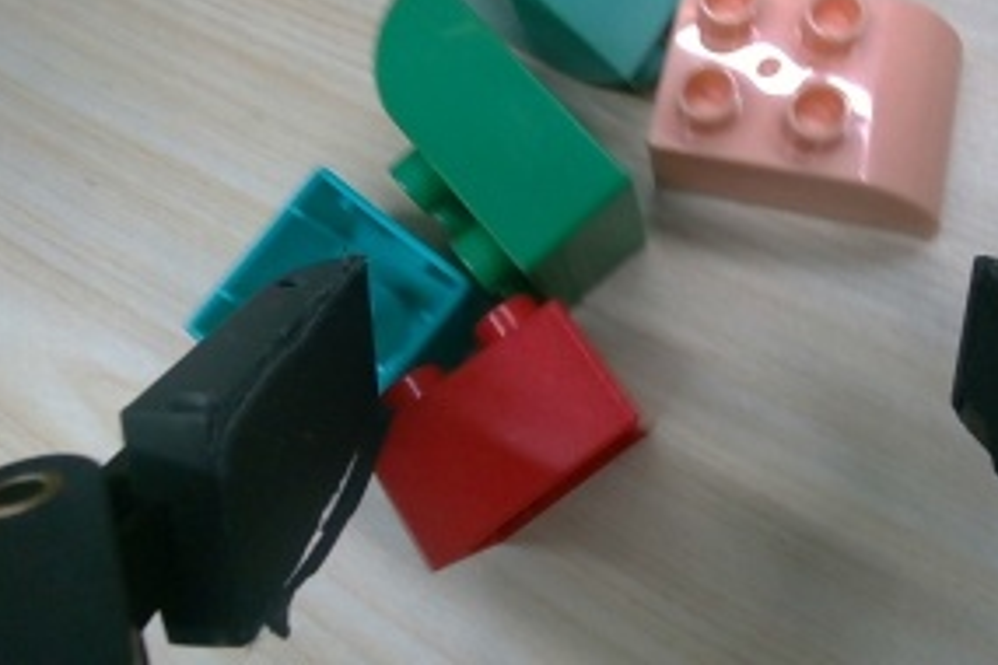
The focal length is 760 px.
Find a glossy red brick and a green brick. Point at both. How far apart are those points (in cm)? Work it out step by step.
Glossy red brick: at (509, 418), depth: about 10.3 cm
Green brick: at (499, 155), depth: about 10.6 cm
Difference across the image: about 3.6 cm
Depth difference = 10.6 - 10.3 = 0.3 cm
Distance = sqrt(difference across the image^2 + depth difference^2) = sqrt(3.6^2 + 0.3^2) = 3.6 cm
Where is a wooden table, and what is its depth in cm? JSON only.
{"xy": [71, 36], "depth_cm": 15.9}
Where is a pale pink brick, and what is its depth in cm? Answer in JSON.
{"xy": [814, 96], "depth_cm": 11.1}
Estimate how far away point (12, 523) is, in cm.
5.5
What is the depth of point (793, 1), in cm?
11.8
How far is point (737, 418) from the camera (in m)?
0.12
